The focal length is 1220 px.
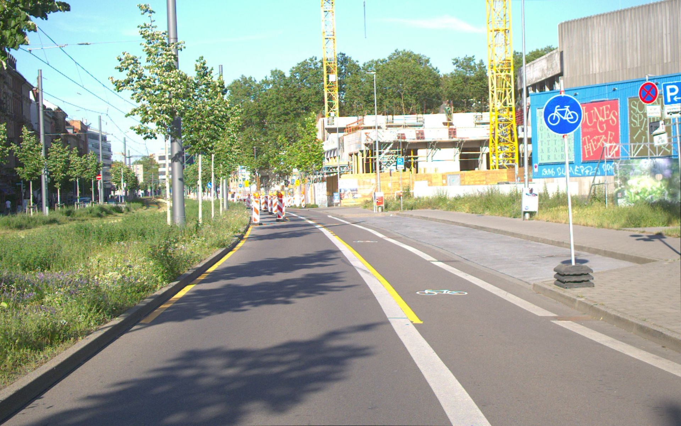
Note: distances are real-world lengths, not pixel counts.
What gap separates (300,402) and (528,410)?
1.64 metres

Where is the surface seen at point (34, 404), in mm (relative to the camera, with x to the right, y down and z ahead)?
(-2169, 1384, 8675)

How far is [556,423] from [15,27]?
8.12 m

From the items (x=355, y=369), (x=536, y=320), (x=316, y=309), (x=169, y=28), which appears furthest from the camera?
(x=169, y=28)

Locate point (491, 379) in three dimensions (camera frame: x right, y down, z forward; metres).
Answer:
(1.25, 1.38, 9.94)

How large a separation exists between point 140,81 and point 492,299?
16.8 meters

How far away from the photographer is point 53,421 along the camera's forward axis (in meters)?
8.08

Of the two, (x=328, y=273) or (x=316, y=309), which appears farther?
(x=328, y=273)

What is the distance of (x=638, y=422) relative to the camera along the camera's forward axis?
7.97 metres

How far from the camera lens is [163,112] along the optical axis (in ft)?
102

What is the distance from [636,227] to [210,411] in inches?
1069

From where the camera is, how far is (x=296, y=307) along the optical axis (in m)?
15.9

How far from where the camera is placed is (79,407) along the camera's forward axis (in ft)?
28.4

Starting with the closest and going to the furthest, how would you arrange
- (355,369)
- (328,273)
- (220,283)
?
(355,369) < (220,283) < (328,273)

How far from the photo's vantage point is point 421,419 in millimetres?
8138

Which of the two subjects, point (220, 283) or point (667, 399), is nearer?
point (667, 399)

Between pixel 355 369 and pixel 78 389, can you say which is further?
pixel 355 369

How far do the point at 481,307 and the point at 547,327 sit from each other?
2.52 m

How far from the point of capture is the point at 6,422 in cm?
798

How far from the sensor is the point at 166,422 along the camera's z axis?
315 inches

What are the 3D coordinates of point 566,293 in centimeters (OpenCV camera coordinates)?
(330, 121, 1758)

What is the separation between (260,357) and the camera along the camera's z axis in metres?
11.1

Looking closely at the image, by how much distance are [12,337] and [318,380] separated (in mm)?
2841
